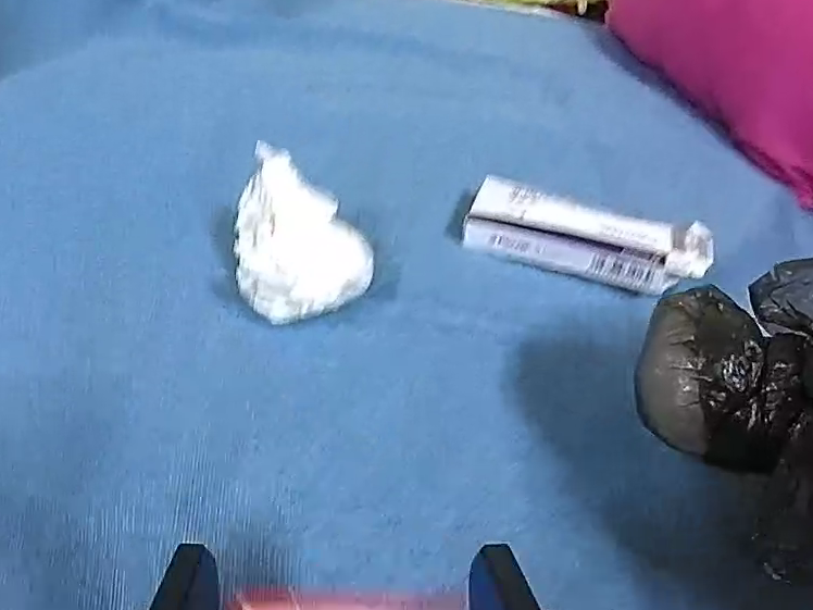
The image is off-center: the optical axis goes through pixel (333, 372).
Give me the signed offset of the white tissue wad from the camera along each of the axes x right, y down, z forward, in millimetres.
-12, -53, 272
